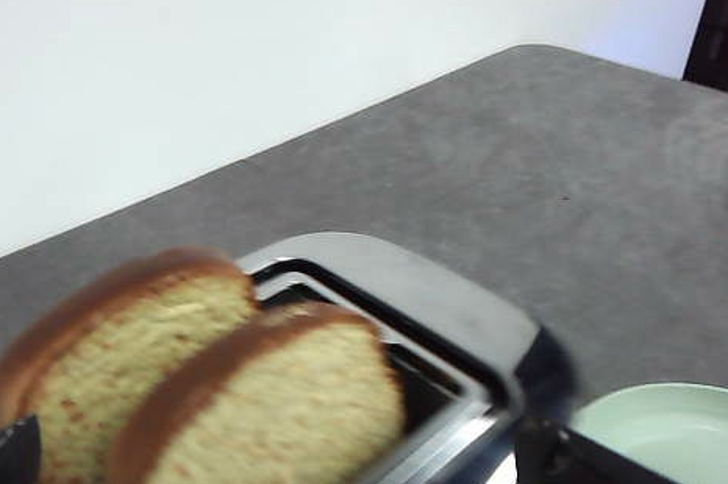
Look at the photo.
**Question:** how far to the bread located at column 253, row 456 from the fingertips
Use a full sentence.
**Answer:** Distance from the claw tips to the bread located at column 253, row 456 is estimated at 7.7 centimeters.

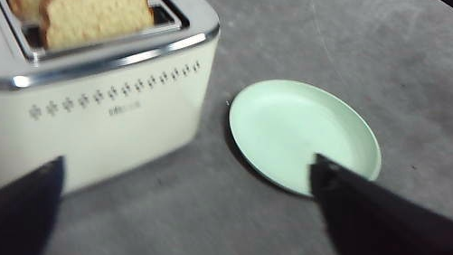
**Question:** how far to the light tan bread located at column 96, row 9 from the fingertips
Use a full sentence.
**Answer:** Distance from the claw tips to the light tan bread located at column 96, row 9 is estimated at 25.9 centimeters.

